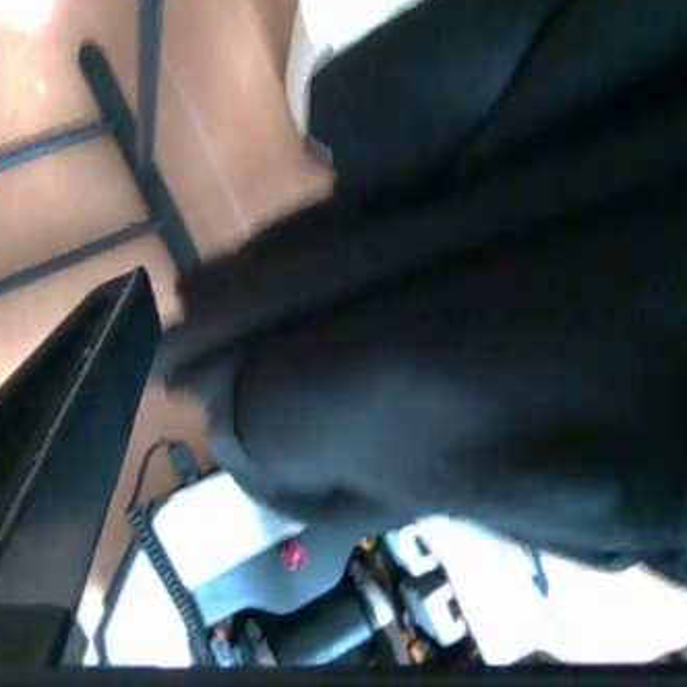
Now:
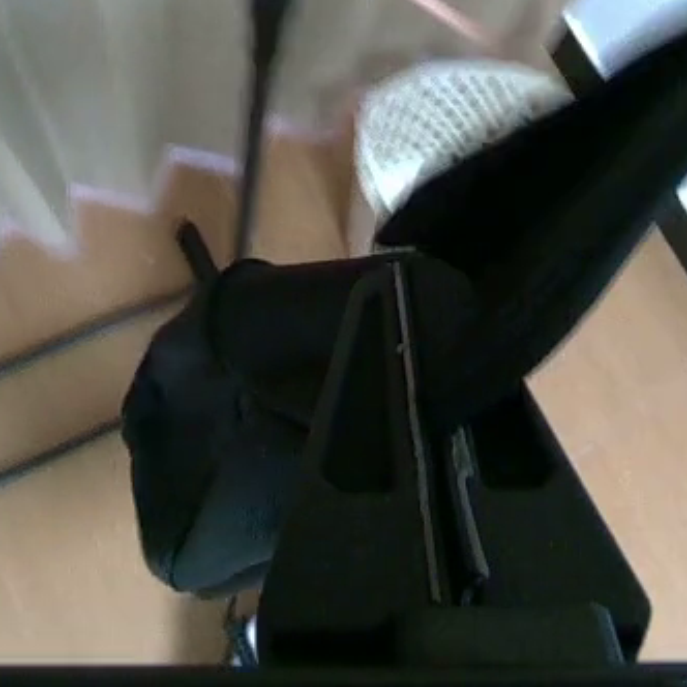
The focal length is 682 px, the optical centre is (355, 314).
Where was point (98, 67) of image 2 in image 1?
out of view
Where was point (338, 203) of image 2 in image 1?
[276, 33]
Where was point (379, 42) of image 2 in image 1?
out of view
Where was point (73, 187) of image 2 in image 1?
out of view
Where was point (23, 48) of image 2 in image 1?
out of view
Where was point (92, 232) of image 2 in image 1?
out of view
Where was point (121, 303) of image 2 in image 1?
[8, 138]
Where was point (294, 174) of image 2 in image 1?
out of view
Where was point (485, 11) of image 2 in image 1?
out of view
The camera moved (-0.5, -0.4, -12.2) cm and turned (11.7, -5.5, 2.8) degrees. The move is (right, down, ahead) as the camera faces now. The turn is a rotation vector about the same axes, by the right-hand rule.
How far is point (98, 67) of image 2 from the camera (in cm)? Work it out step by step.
In image 1: out of view, so can't triangulate
Estimated depth ~ 87.5 cm
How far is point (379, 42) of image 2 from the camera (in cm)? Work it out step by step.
In image 1: out of view, so can't triangulate
Estimated depth ~ 108.8 cm
